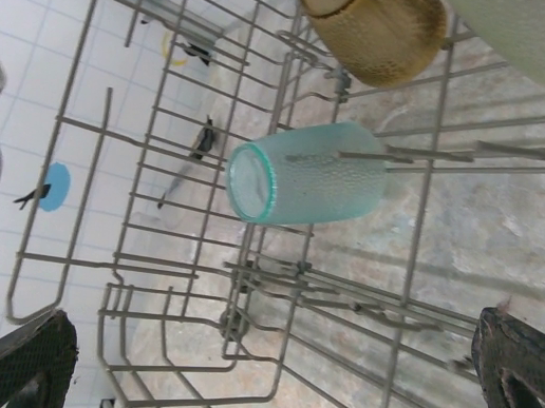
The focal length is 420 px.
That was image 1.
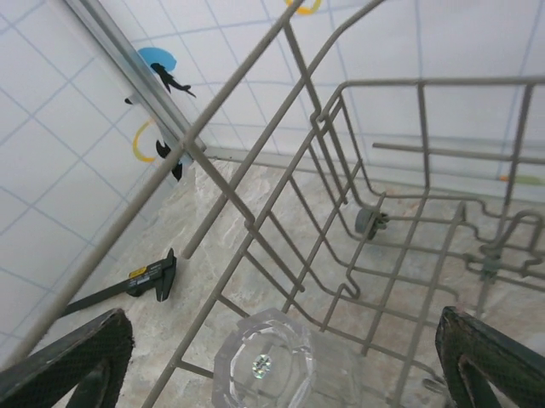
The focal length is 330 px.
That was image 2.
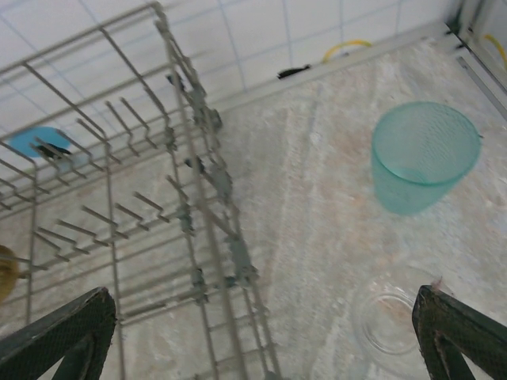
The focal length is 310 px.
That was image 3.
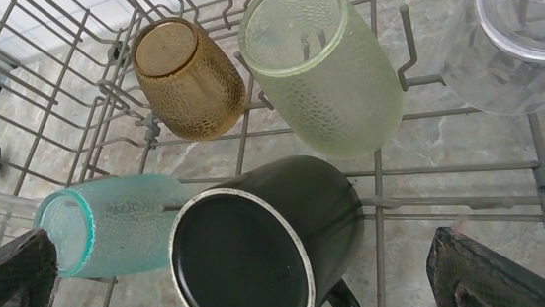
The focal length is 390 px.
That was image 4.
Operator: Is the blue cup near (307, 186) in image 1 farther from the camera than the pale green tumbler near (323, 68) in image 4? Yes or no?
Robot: yes
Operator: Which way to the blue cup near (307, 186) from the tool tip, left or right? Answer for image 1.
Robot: right
